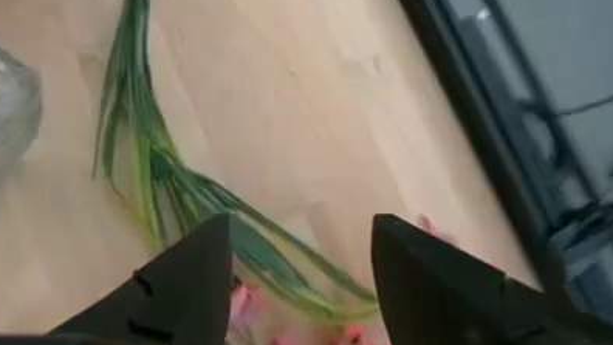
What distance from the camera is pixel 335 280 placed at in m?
0.271

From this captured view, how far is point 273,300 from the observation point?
9.99 inches

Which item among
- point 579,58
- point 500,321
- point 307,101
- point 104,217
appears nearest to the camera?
point 500,321

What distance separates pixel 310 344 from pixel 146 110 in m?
0.144

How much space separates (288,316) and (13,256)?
0.133m

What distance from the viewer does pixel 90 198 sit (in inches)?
9.18

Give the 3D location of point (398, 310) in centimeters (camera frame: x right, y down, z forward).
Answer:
(1.6, 2.5, 9.4)

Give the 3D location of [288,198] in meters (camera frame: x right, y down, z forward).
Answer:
(-0.010, 0.014, 0.273)

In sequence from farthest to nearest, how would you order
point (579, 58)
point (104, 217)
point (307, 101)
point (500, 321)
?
point (579, 58) > point (307, 101) > point (104, 217) > point (500, 321)

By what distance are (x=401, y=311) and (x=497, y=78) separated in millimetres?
273

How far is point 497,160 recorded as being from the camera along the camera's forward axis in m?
0.319

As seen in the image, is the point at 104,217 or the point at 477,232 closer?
the point at 104,217

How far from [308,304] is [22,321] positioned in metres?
0.134

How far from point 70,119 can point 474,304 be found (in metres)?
0.223

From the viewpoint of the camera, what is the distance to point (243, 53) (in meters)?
0.286

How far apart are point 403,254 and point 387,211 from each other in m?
0.206

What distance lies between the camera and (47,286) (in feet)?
0.710

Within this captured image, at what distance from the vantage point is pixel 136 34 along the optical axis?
0.857 ft

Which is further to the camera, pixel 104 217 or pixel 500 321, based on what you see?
pixel 104 217

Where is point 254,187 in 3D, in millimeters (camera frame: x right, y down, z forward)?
(-28, 8, 268)

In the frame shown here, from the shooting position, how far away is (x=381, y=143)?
305mm

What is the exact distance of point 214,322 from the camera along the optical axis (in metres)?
0.084

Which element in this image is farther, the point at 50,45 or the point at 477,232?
the point at 477,232
